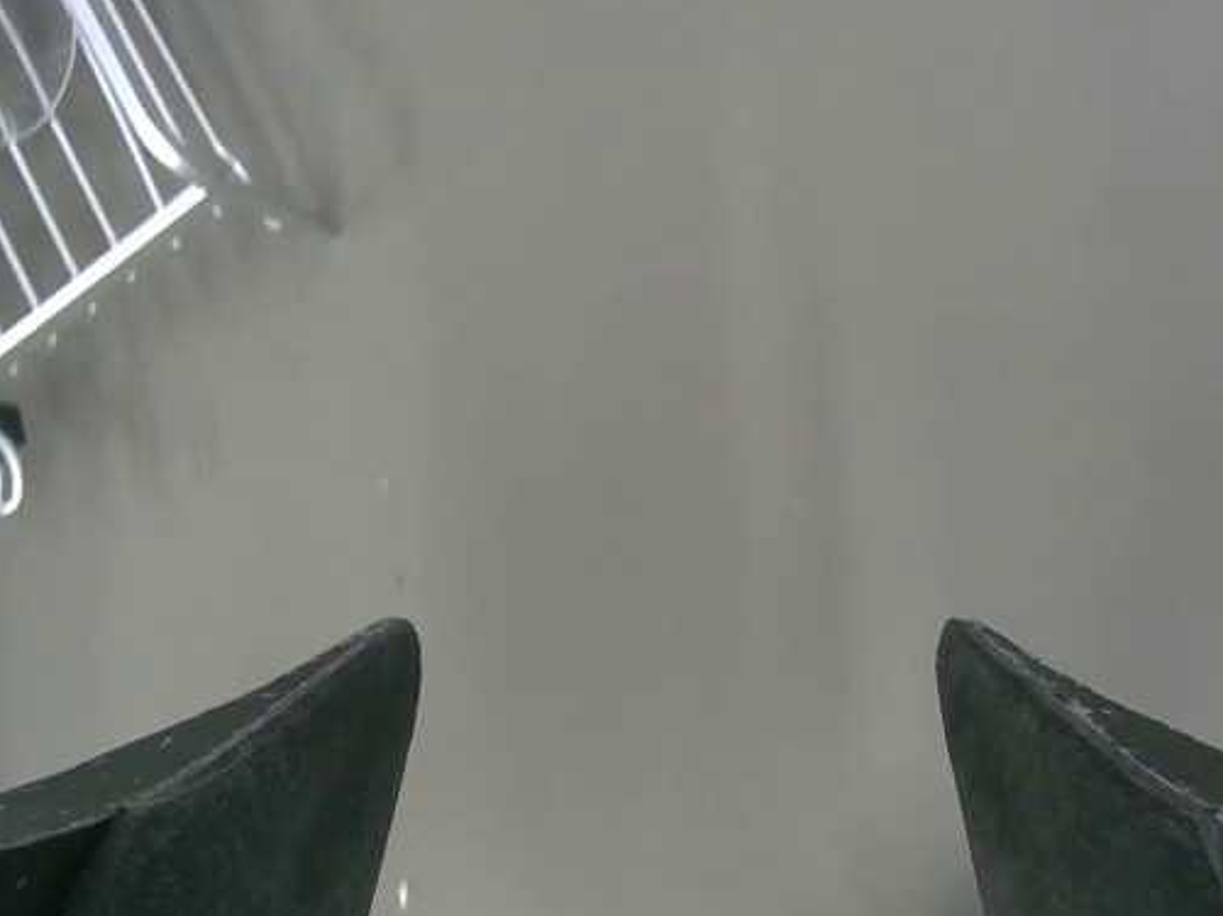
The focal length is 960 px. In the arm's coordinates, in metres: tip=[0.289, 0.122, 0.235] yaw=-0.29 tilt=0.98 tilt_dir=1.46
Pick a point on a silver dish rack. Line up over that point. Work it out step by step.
Silver dish rack: pixel (52, 218)
Spot straight below the gripper: (829, 608)
Gap right in the image: about -0.356 m
Gap up in the image: about 0.176 m
Image right, in the arm's axes = (cos(yaw), sin(yaw)) = (cos(-0.29), sin(-0.29)) = (0.958, -0.286)
Image up, in the arm's axes = (-sin(yaw), cos(yaw)) = (0.286, 0.958)
Move = gap right * image right + gap up * image up = -0.356 * (0.958, -0.286) + 0.176 * (0.286, 0.958) = (-0.291, 0.270) m
Target = tip + move = (0.289, 0.122) + (-0.291, 0.270) = (-0.002, 0.392) m
Distance to move = sqrt((-0.291)^2 + 0.270^2) = 0.397 m
Lined up before moving (within 0.02 m)? 0.397 >= 0.02, so no
